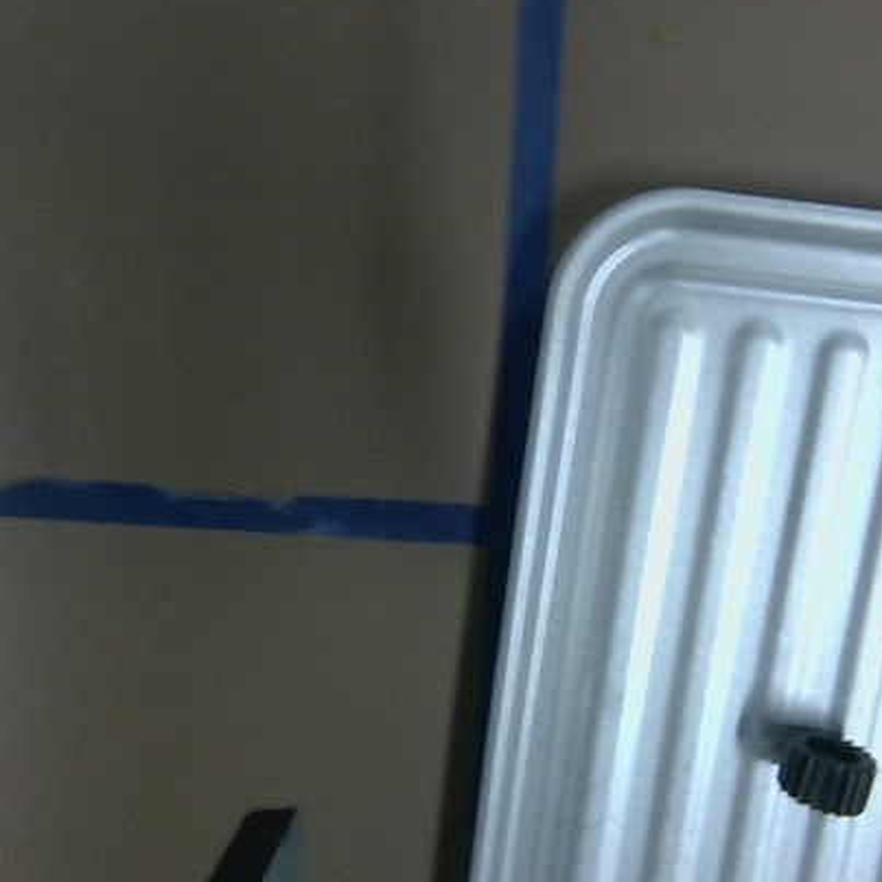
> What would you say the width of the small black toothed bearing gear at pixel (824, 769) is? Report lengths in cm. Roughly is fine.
2
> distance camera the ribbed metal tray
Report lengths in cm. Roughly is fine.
24
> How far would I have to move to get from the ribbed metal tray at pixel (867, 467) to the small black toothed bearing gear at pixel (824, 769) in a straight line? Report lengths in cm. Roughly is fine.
7
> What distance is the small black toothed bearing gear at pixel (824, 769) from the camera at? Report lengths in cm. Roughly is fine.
23
